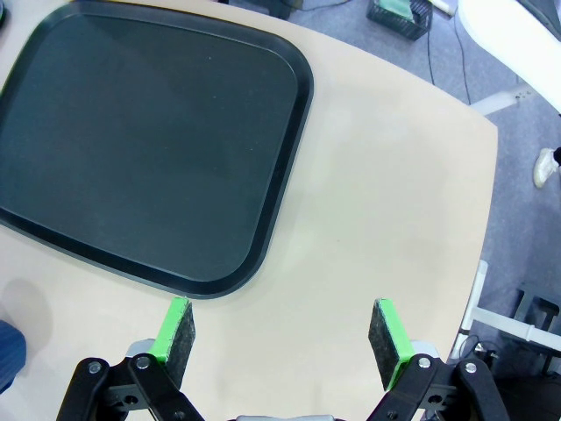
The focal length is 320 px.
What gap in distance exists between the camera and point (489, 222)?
1331mm

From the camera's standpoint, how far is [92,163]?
10.57 inches

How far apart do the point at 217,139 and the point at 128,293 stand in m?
0.172

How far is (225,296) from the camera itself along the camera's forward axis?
0.294 metres

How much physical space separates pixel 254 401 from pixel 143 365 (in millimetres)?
256

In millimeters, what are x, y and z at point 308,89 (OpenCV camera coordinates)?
(27, -125, 292)

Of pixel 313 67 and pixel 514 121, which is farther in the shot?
pixel 514 121

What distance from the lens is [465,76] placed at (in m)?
1.363

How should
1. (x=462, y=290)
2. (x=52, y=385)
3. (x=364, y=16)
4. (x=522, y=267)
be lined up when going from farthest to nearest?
(x=522, y=267) > (x=364, y=16) > (x=462, y=290) > (x=52, y=385)

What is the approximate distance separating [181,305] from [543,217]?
2047mm

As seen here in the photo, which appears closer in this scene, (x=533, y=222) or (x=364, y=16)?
(x=364, y=16)

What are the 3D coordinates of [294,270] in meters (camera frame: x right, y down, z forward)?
(0.012, 0.052, 0.305)

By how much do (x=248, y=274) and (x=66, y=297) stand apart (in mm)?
195

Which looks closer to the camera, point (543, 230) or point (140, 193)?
point (140, 193)

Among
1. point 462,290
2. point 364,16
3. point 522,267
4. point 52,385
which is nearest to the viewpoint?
point 52,385

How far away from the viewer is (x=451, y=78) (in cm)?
134.5

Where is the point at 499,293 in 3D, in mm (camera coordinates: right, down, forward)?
(1136, 397, 1346)

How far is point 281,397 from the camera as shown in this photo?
0.991 ft

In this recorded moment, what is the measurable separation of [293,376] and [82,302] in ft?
0.757

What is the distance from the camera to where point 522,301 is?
1.305 meters

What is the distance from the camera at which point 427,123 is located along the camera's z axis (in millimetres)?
333

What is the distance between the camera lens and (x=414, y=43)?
1.311 m

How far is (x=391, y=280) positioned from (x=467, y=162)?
0.177 m
